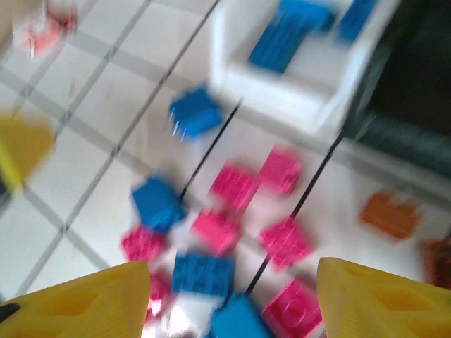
Using the usual image convention with the origin at the top-left corner, which has a smaller row index: the pink brick near column 292, row 315 or the magenta brick near column 220, row 230?
(A) the magenta brick
(B) the pink brick
Answer: A
If the gripper must avoid moving toward the orange lego near column 398, row 220, should it shift left or right in the camera image?
(A) right
(B) left
Answer: B
To keep the orange lego near column 398, row 220 in the shot while discarding one half, left or right, which half goes?
(A) right
(B) left
Answer: B
Suppose the picture is reflected across a vertical line. Would the pink brick near column 292, row 315 then sit to the left or right of the two-by-four blue brick near column 206, row 274?
(A) right
(B) left
Answer: B
If you convert top-origin pixel y to y-up coordinates using y' = height - y, which has the smaller y', the orange lego near column 398, row 220 or the pink brick near column 292, row 315?
(A) the orange lego
(B) the pink brick
Answer: B
